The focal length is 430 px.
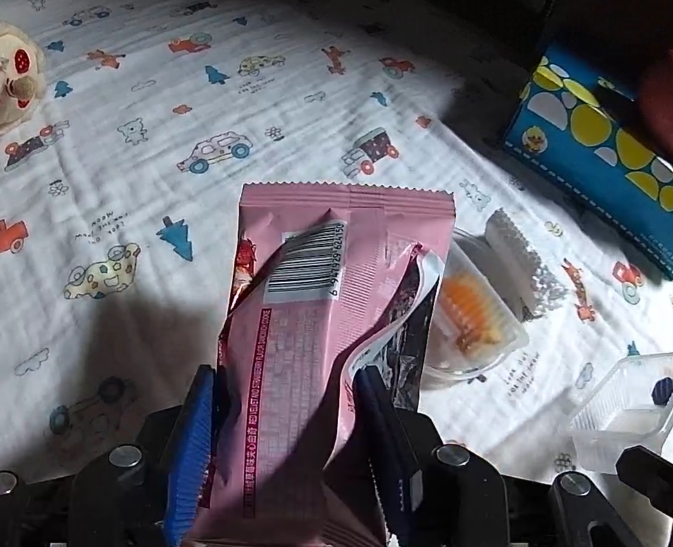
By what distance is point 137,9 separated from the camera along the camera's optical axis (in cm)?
36.4

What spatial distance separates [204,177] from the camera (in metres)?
0.252

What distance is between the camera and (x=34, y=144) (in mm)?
236

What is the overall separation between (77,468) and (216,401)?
4.13 inches

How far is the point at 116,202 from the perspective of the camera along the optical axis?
227mm

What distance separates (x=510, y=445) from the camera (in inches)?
7.98

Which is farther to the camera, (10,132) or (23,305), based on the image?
(10,132)

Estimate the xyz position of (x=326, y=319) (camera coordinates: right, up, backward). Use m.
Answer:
(-0.003, -0.012, -0.112)

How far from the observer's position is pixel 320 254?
125 mm

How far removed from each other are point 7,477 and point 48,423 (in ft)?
0.407

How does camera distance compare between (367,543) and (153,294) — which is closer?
(367,543)

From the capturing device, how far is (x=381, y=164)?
29.3 cm

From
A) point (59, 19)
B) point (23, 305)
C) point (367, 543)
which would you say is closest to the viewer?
point (367, 543)

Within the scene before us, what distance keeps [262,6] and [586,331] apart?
0.448 meters

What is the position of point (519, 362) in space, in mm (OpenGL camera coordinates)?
(109, -52, -232)

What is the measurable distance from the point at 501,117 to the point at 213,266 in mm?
313

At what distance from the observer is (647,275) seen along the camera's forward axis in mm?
301

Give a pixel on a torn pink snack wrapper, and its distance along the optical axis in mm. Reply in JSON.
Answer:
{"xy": [327, 242], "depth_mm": 128}
